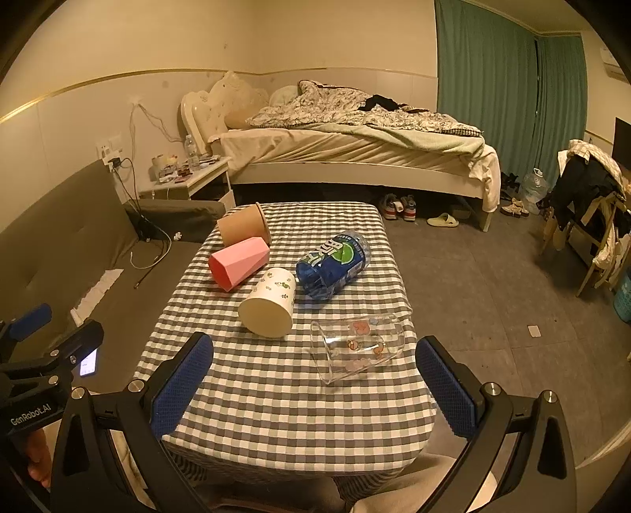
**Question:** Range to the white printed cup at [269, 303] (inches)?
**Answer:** Maybe 11.1 in.

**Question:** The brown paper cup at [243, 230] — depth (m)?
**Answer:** Around 0.424 m.

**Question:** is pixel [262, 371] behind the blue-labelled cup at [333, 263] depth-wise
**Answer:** no

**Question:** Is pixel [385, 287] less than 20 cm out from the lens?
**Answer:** no

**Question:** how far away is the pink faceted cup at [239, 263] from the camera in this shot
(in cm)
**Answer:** Depth: 36.9 cm.

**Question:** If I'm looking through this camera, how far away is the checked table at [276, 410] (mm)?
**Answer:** Somewhere near 235 mm.

